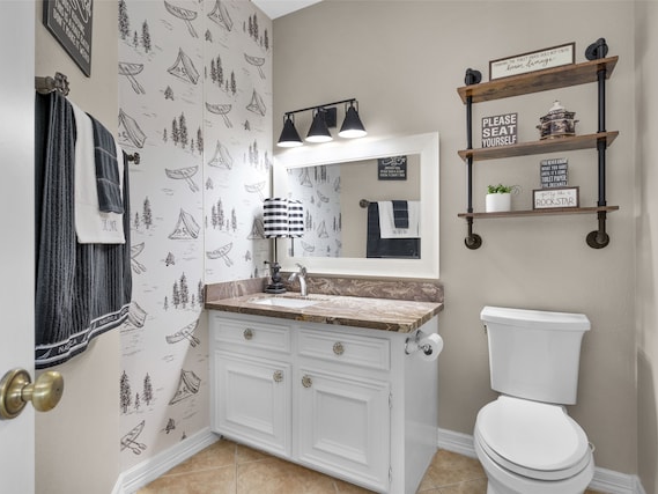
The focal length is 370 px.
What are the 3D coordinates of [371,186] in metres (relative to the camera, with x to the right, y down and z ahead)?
(0.28, -0.39, 2.37)

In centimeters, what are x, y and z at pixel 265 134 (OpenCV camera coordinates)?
(-46, -81, 270)

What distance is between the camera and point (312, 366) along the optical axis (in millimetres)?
1864

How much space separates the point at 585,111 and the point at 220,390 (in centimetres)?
247

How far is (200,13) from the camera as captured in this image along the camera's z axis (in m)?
2.20

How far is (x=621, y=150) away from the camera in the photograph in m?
1.71

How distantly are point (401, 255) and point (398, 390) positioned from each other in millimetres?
876

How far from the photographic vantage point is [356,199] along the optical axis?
2421 mm

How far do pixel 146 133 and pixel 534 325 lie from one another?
210cm

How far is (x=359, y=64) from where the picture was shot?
241 cm

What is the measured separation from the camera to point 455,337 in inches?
82.4

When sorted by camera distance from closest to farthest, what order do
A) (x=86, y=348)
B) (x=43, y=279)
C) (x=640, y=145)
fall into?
(x=43, y=279) → (x=86, y=348) → (x=640, y=145)

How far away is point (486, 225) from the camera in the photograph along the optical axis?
79.1 inches

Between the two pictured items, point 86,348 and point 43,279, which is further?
point 86,348

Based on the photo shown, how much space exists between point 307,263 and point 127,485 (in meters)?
1.54

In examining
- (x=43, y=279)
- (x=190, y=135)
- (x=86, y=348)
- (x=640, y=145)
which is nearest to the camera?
(x=43, y=279)

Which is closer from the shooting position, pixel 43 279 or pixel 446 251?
pixel 43 279

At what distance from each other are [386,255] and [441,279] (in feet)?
1.21

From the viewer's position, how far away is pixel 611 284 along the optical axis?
174 centimetres

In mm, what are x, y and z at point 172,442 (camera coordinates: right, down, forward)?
(-838, 1054, 2022)

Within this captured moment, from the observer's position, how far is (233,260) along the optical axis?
94.8 inches

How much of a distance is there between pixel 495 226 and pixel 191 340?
1.81m

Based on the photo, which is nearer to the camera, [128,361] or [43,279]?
[43,279]
